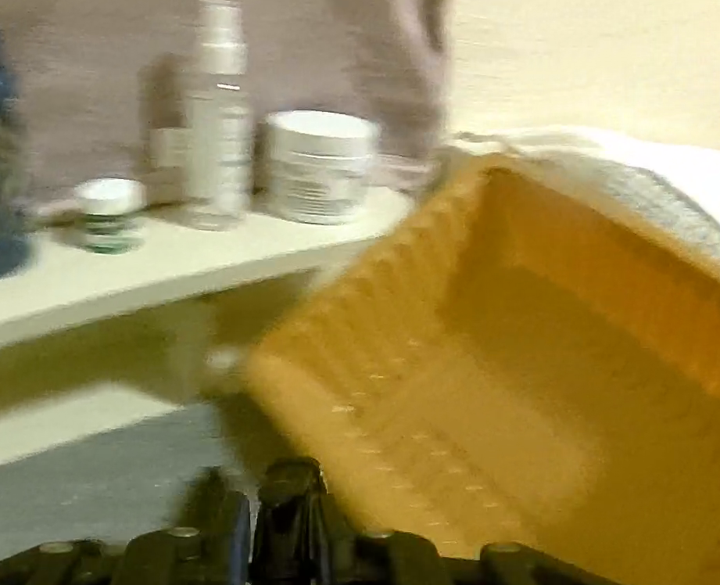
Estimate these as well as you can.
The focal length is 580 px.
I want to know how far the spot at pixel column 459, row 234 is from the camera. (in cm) ~35.1 centimeters
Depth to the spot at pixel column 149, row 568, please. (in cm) ~7.7 centimeters
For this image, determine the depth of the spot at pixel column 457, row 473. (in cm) ~29.1 centimeters
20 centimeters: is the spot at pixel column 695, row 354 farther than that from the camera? yes
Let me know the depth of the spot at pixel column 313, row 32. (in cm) ~33.6 centimeters
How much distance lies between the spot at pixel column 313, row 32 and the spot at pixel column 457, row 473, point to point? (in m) ~0.269 meters
